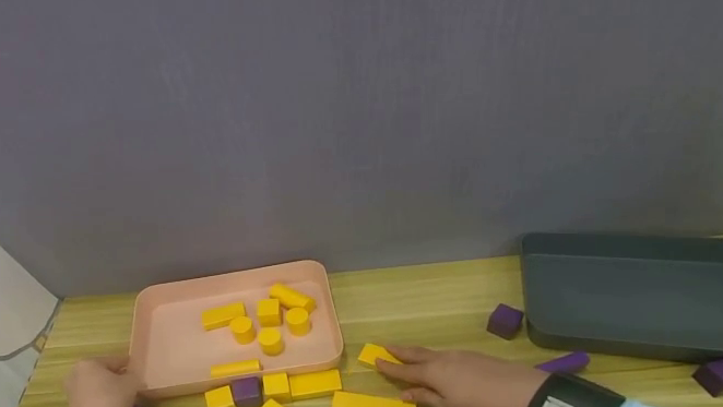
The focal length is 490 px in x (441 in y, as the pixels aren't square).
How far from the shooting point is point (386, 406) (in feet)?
1.730

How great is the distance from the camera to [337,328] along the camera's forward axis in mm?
610

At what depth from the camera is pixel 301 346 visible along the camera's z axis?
1.992 ft

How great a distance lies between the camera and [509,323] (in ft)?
1.994

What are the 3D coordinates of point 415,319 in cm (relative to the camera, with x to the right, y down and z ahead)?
(6.6, 16.0, 61.6)

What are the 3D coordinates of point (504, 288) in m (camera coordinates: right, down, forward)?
(0.182, 0.125, 0.672)

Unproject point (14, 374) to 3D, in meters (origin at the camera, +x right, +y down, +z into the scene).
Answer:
(-0.446, 0.242, 0.544)

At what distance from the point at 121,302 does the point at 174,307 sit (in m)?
0.095

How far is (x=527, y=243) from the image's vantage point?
69.7 centimetres

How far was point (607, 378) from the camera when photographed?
0.560 metres

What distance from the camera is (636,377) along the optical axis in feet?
1.832

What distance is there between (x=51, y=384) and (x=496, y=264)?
62.9cm

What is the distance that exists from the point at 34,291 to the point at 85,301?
0.074 meters

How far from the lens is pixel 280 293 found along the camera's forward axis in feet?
2.114

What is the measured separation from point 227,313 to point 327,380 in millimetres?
167

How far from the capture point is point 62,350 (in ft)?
1.979

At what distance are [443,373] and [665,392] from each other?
0.240m
